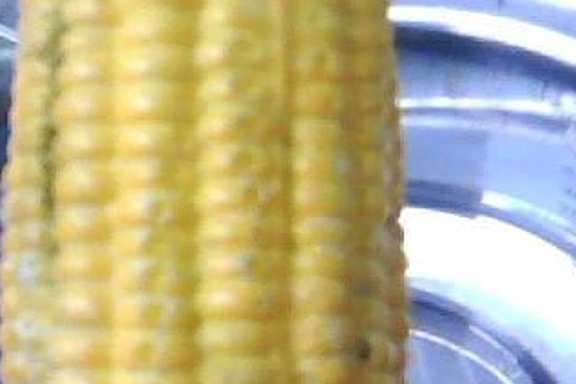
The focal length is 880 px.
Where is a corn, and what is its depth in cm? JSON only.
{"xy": [205, 312], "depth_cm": 8.7}
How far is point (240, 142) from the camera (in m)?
0.09
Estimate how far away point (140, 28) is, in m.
0.09
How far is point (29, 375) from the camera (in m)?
0.09
